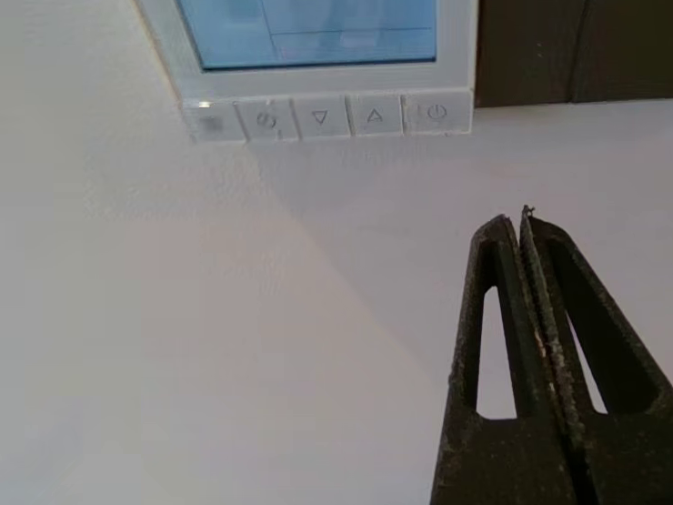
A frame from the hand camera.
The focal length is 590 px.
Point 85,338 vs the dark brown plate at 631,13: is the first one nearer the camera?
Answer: Nope
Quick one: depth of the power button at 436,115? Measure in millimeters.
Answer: Depth: 164 millimeters.
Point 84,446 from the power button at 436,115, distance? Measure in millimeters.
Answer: 341 millimeters
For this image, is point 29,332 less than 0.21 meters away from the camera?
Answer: Nope
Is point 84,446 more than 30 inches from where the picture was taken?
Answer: Nope
